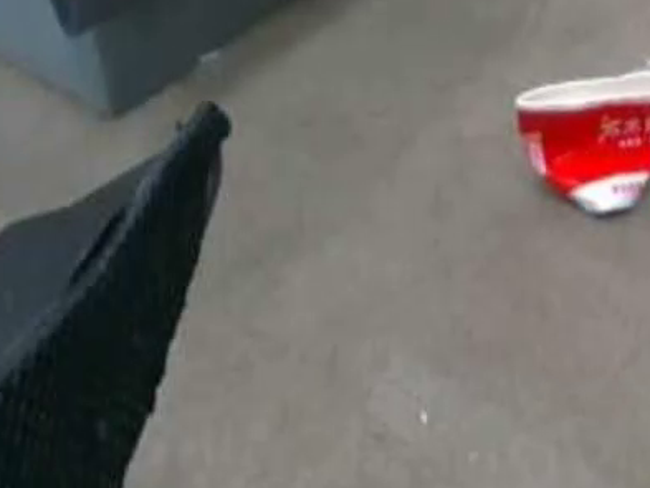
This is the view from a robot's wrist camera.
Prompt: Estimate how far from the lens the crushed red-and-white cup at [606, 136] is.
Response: 64.5 centimeters

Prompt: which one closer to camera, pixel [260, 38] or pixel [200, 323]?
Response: pixel [200, 323]

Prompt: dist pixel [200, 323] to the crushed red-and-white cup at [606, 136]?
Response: 34.2 centimeters

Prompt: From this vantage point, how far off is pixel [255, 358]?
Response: 62.1 centimeters

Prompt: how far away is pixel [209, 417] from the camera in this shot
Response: 59.3 centimeters

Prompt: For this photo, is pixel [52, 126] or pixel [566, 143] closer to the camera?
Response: pixel [566, 143]

